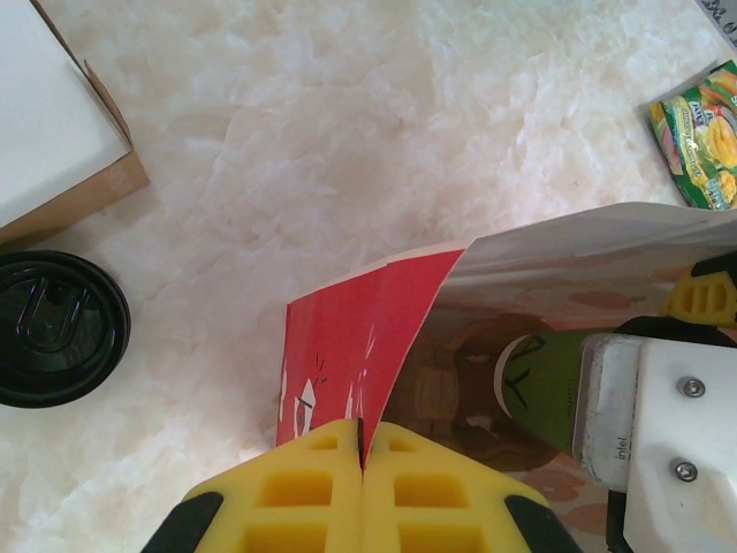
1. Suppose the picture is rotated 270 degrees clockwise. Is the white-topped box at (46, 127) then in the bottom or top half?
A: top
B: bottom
B
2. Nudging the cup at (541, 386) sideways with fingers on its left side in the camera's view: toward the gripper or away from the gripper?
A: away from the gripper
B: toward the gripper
A
